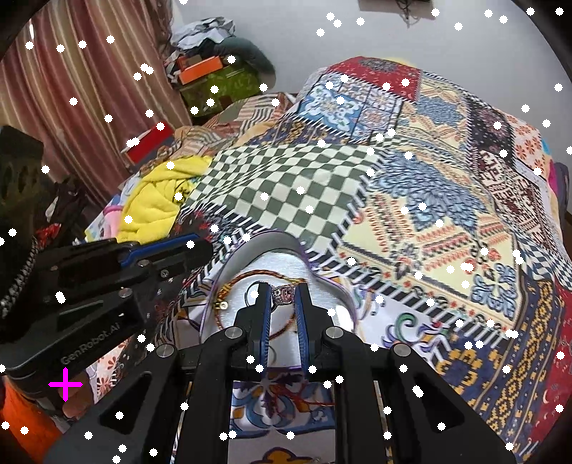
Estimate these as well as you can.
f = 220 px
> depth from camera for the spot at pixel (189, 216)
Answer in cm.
25.9 cm.
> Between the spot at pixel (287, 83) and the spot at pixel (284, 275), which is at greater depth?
The spot at pixel (287, 83).
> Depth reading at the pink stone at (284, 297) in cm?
14.3 cm.
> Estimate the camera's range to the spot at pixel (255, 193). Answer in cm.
21.3 cm.
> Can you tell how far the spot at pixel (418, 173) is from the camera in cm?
18.0 cm.
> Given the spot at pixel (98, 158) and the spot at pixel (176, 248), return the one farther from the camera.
The spot at pixel (98, 158).
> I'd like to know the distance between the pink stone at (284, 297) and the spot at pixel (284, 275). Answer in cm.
1.6 cm.
